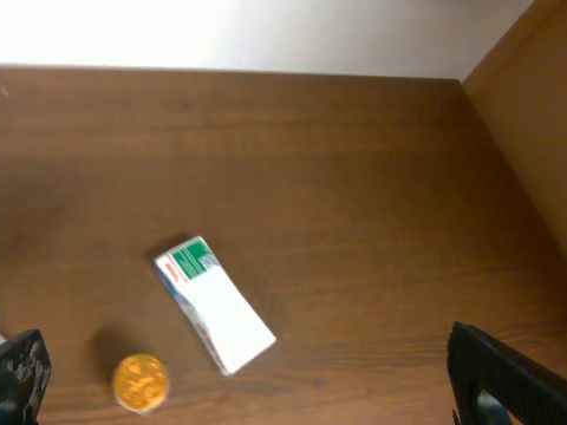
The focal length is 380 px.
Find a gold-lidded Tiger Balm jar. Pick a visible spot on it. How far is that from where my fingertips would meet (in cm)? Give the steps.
Where the fingertips would meet: at (230, 352), depth ≈ 9.5 cm
Gold-lidded Tiger Balm jar: at (142, 378), depth ≈ 28.6 cm
Ahead = object depth − fingertip depth = 28.6 − 9.5 = 19.1 cm
Right of the fingertips ≈ -6.7 cm
Down from the fingertips ≈ 9.0 cm
Straight-line distance = √(ahead² + right² + down²) = √(19.1² + (-6.7)² + 9.0²) = 22.2 cm
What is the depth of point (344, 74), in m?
0.597
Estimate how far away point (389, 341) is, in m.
0.391
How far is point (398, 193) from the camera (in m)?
0.496
